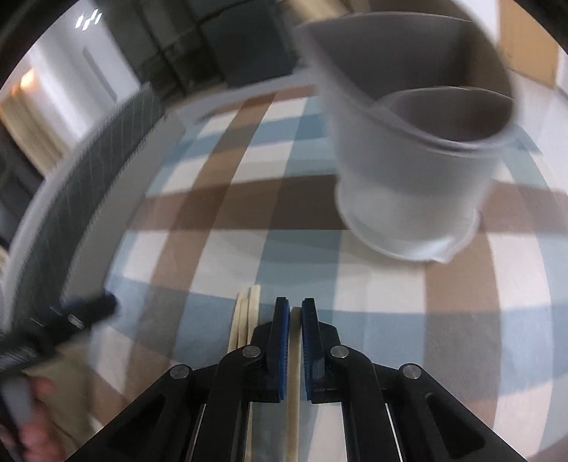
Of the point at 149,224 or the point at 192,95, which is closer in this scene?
the point at 149,224

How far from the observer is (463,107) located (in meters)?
0.072

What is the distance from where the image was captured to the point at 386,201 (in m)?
0.105

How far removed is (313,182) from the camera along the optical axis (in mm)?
214

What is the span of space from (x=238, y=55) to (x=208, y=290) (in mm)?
1628

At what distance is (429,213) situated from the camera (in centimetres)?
9.7

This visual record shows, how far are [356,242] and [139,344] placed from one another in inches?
8.48

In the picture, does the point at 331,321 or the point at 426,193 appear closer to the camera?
the point at 426,193

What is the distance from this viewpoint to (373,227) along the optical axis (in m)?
0.134

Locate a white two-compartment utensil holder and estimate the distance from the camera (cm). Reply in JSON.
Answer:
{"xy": [415, 170], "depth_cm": 7.8}

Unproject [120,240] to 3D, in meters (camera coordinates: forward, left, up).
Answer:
(0.659, 0.563, -0.023)

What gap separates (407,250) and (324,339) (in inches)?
3.21

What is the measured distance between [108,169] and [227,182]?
67.3 cm

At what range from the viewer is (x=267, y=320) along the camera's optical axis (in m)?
0.153

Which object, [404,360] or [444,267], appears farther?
[444,267]

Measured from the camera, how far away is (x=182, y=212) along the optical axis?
252mm

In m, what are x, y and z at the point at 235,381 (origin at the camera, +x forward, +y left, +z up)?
(0.060, 0.016, -0.046)

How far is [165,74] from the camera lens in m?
1.419
